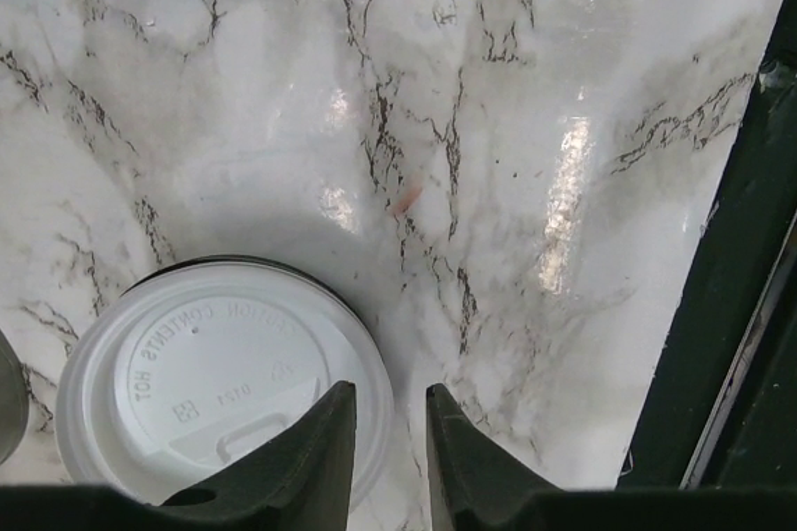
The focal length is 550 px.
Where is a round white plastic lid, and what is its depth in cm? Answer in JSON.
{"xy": [216, 353], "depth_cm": 16.1}
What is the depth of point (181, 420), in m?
0.166
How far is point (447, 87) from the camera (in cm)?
15.0
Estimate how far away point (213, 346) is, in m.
0.160
